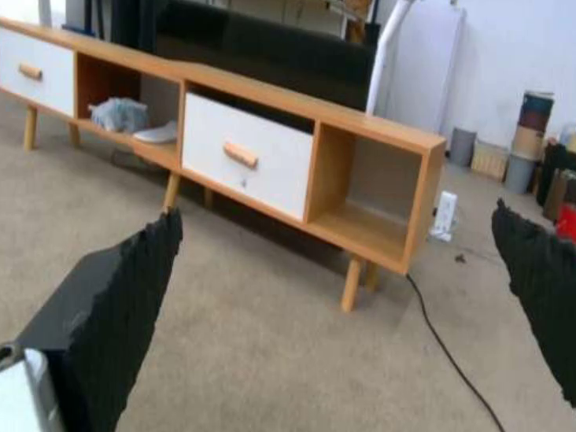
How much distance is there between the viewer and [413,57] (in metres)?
3.578

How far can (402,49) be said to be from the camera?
11.826 feet

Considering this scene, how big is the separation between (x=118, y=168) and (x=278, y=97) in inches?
34.63

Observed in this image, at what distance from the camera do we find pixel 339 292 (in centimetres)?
114.9

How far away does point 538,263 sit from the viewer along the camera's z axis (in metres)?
0.093

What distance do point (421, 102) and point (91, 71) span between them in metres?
2.942

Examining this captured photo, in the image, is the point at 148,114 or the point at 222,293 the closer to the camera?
the point at 222,293

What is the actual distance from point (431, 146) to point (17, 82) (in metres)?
1.597

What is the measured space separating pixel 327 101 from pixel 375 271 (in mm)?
479

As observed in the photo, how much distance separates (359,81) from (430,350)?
2.259 feet

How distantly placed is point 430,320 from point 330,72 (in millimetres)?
705

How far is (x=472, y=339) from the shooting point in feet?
3.508

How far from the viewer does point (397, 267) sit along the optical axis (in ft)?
3.132

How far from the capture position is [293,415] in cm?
72.9

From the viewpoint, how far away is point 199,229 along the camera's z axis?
4.351 ft

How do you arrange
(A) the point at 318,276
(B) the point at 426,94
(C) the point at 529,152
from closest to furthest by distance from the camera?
(A) the point at 318,276 < (C) the point at 529,152 < (B) the point at 426,94

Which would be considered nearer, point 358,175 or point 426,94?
point 358,175

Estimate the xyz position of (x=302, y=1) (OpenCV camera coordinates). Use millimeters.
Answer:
(95, -985, 2367)

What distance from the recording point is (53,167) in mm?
1538

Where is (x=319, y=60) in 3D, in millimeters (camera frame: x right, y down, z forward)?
(115, -408, 1351)

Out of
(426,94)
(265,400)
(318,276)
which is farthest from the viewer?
(426,94)

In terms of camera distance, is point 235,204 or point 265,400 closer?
point 265,400

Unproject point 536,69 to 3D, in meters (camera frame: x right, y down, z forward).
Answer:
(2.250, -0.995, 3.346)
